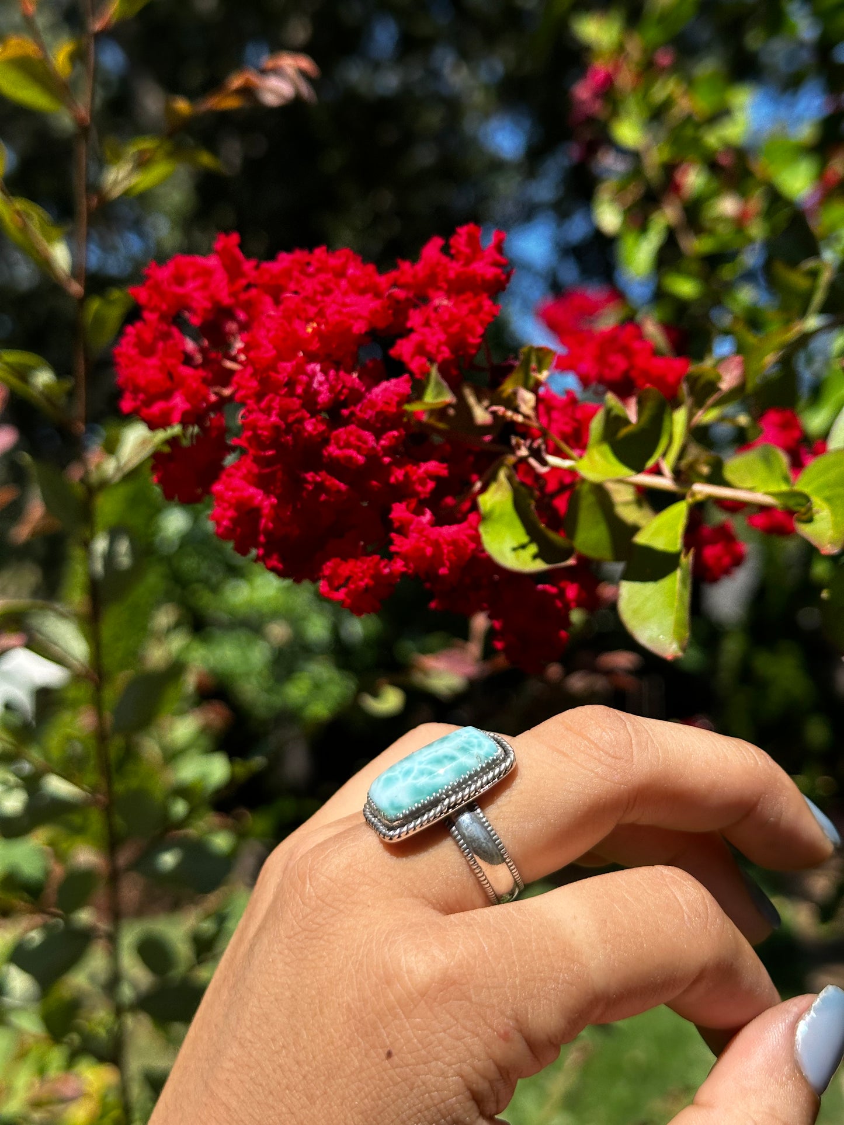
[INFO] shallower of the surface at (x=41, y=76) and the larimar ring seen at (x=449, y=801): The larimar ring seen at (x=449, y=801).
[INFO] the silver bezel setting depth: 14.7 centimetres.
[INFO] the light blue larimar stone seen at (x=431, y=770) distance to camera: 14.9 centimetres.
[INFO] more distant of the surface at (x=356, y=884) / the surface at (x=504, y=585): The surface at (x=504, y=585).
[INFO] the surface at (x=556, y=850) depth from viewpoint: 15.3 centimetres.
